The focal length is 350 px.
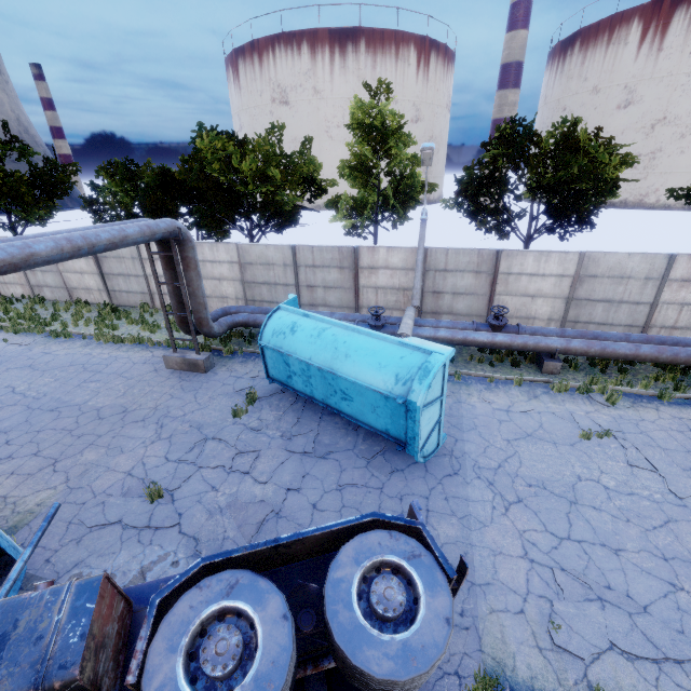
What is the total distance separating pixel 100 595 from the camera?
3.23 meters

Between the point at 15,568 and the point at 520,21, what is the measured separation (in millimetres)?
78723

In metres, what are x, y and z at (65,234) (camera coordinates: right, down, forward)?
(-6.38, -2.52, 7.87)

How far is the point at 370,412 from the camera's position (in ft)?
28.2

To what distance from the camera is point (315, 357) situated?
9195mm

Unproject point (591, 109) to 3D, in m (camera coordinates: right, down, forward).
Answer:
(46.48, -44.64, 65.38)

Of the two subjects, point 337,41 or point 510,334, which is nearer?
point 510,334

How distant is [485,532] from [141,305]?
1940 cm

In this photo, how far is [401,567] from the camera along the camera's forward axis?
366 centimetres

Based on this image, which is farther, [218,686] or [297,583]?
[297,583]

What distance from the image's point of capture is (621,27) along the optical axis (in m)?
59.0

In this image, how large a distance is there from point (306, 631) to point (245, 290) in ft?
51.0

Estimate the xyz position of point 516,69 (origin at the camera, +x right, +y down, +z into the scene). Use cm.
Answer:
(2769, -4464, 5591)

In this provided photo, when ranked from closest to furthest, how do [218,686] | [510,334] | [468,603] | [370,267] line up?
[218,686]
[468,603]
[510,334]
[370,267]

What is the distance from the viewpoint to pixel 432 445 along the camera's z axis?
340 inches

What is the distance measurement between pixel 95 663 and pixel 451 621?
10.5ft

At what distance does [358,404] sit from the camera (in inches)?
344

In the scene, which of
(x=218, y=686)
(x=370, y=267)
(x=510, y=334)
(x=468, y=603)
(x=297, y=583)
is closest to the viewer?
(x=218, y=686)

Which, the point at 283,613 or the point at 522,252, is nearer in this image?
the point at 283,613

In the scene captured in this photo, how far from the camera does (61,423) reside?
1029 cm

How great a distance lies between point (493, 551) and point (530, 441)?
3.68 meters

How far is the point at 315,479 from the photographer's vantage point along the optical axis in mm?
8188

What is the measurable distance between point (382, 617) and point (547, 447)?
752 cm
